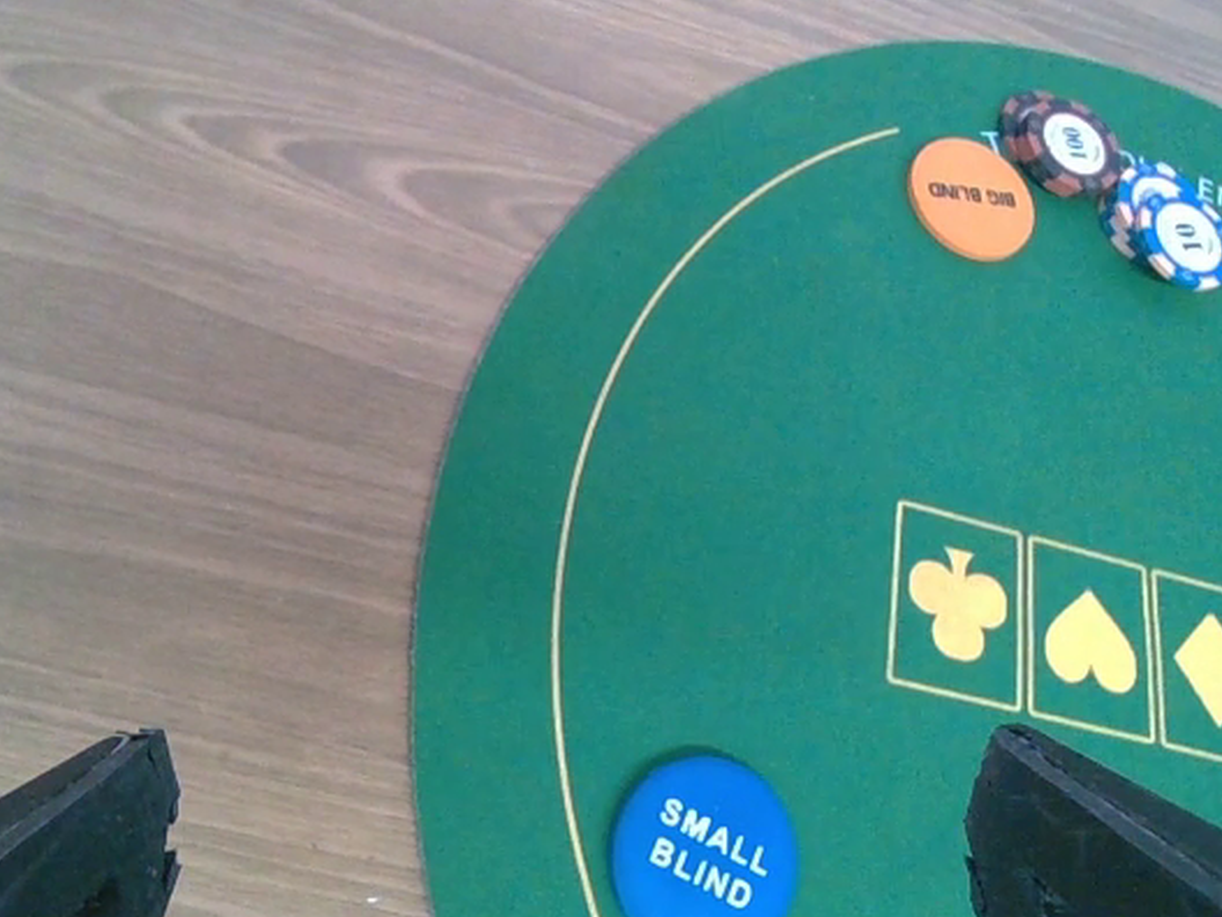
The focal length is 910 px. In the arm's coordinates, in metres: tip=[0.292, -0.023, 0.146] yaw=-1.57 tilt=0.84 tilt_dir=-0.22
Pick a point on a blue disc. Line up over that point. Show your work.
Blue disc: pixel (702, 860)
Where the gripper would land: (432, 807)
Gap right in the image ≈ 0.066 m
Gap up in the image ≈ -0.012 m
Image right, in the arm's axes = (cos(yaw), sin(yaw)) = (cos(-1.57), sin(-1.57)) = (0.001, -1.000)
Image up, in the arm's axes = (-sin(yaw), cos(yaw)) = (1.000, 0.001)
Move = gap right · image right + gap up · image up = 0.066 · (0.001, -1.000) + (-0.012) · (1.000, 0.001) = (-0.012, -0.066) m
New position = tip + move = (0.292, -0.023) + (-0.012, -0.066) = (0.280, -0.089) m
Length of the move = √((-0.012)² + (-0.066)²) = 0.067 m
Lined up already (within 0.02 m)? 0.067 ≥ 0.02, so no
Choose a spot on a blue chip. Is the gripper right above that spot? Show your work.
Blue chip: pixel (1172, 228)
Where the gripper would land: (432, 807)
Gap right in the image ≈ 0.253 m
Gap up in the image ≈ 0.193 m
Image right, in the arm's axes = (cos(yaw), sin(yaw)) = (cos(-1.57), sin(-1.57)) = (0.001, -1.000)
Image up, in the arm's axes = (-sin(yaw), cos(yaw)) = (1.000, 0.001)
Move = gap right · image right + gap up · image up = 0.253 · (0.001, -1.000) + 0.193 · (1.000, 0.001) = (0.193, -0.253) m
New position = tip + move = (0.292, -0.023) + (0.193, -0.253) = (0.485, -0.276) m
Length of the move = √(0.193² + (-0.253)²) = 0.318 m
Lined up (within 0.02 m)? 0.318 ≥ 0.02, so no
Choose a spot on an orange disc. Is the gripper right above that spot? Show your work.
Orange disc: pixel (973, 202)
Where the gripper would land: (432, 807)
Gap right in the image ≈ 0.179 m
Gap up in the image ≈ 0.199 m
Image right, in the arm's axes = (cos(yaw), sin(yaw)) = (cos(-1.57), sin(-1.57)) = (0.001, -1.000)
Image up, in the arm's axes = (-sin(yaw), cos(yaw)) = (1.000, 0.001)
Move = gap right · image right + gap up · image up = 0.179 · (0.001, -1.000) + 0.199 · (1.000, 0.001) = (0.199, -0.179) m
New position = tip + move = (0.292, -0.023) + (0.199, -0.179) = (0.491, -0.202) m
Length of the move = √(0.199² + (-0.179)²) = 0.268 m
Lined up (within 0.02 m)? 0.268 ≥ 0.02, so no
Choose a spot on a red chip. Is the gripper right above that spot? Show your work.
Red chip: pixel (1054, 142)
Where the gripper would land: (432, 807)
Gap right in the image ≈ 0.213 m
Gap up in the image ≈ 0.226 m
Image right, in the arm's axes = (cos(yaw), sin(yaw)) = (cos(-1.57), sin(-1.57)) = (0.001, -1.000)
Image up, in the arm's axes = (-sin(yaw), cos(yaw)) = (1.000, 0.001)
Move = gap right · image right + gap up · image up = 0.213 · (0.001, -1.000) + 0.226 · (1.000, 0.001) = (0.226, -0.213) m
New position = tip + move = (0.292, -0.023) + (0.226, -0.213) = (0.518, -0.236) m
Length of the move = √(0.226² + (-0.213)²) = 0.311 m
Lined up (within 0.02 m)? 0.311 ≥ 0.02, so no
